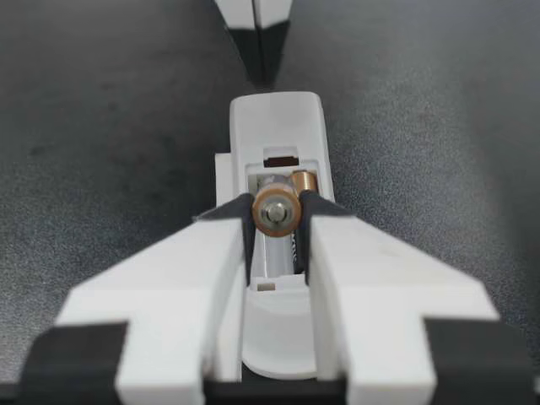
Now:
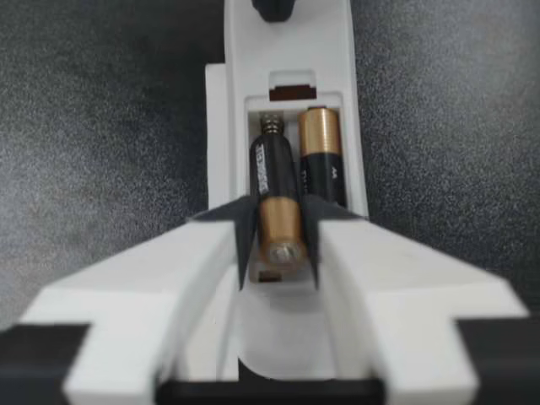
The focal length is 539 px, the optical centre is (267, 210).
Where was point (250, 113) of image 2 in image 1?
[249, 176]
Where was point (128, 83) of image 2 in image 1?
[156, 168]
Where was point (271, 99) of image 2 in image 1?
[265, 166]
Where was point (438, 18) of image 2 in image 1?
[390, 119]
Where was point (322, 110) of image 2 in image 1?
[304, 173]
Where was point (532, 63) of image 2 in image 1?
[464, 146]
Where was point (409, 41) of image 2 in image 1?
[369, 134]
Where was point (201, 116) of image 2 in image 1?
[211, 189]
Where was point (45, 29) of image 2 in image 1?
[93, 134]
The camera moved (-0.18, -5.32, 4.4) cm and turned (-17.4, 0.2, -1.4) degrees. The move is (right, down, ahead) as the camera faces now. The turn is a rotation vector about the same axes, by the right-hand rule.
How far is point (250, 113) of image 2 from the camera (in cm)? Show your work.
In image 1: (249, 176)
Lens distortion: small
With the camera's turn undone = (249, 176) rotated by (17.4, -0.2, 1.4) degrees = (249, 2)
Shift in y = 2 - 113 = -111 px
Pixels from centre = 2 - 210 = -208 px
Depth = (focal length * move down - pixels from centre * move ahead) / shift = (539 * (-5.32) - (-208) * 4.4) / (-111) = (-2867.48 - (-915.2)) / (-111) = -1952.28 / (-111) = 17.6 cm
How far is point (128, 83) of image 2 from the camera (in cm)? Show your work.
In image 1: (156, 168)
Lens distortion: small
With the camera's turn undone = (156, 168) rotated by (17.4, -0.2, 1.4) degrees = (149, -9)
Shift in y = -9 - 83 = -92 px
Pixels from centre = -9 - 210 = -219 px
Depth = (focal length * move down - pixels from centre * move ahead) / shift = (539 * (-5.32) - (-219) * 4.4) / (-92) = (-2867.48 - (-963.6)) / (-92) = -1903.88 / (-92) = 20.7 cm
